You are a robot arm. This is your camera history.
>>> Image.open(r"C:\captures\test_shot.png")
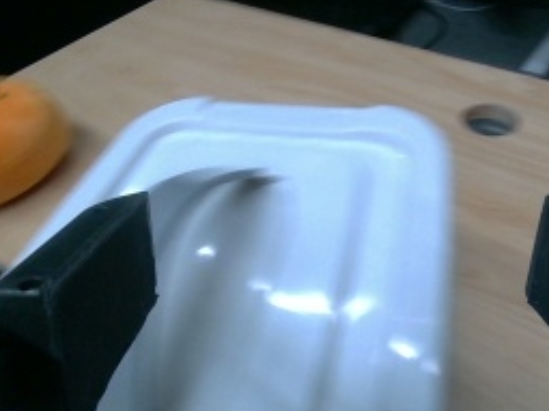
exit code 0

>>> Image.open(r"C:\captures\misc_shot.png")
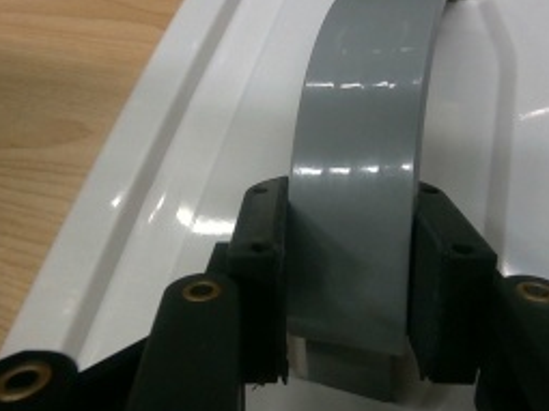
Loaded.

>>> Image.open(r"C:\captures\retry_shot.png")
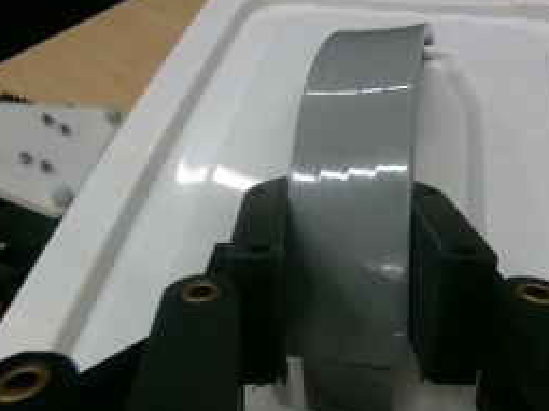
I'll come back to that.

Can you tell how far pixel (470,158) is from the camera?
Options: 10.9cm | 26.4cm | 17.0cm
17.0cm
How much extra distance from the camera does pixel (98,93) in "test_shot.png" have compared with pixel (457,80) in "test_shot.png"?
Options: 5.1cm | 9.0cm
9.0cm
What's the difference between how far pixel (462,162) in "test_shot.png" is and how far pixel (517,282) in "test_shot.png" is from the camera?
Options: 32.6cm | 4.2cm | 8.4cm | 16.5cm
8.4cm
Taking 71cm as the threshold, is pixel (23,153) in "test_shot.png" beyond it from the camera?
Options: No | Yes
No
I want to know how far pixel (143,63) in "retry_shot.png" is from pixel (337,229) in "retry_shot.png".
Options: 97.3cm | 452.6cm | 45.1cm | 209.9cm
45.1cm
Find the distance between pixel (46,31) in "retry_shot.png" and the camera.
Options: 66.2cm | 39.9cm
66.2cm
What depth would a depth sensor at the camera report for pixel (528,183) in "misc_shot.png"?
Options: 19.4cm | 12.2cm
12.2cm
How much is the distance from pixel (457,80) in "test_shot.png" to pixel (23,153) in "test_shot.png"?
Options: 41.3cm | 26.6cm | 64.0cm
41.3cm
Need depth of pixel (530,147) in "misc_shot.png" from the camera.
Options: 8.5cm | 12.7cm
12.7cm
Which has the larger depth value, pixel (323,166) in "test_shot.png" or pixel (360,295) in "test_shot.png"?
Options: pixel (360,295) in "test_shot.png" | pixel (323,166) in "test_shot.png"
pixel (323,166) in "test_shot.png"
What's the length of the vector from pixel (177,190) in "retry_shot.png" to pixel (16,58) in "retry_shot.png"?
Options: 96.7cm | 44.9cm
44.9cm
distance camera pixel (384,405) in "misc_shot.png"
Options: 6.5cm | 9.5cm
9.5cm
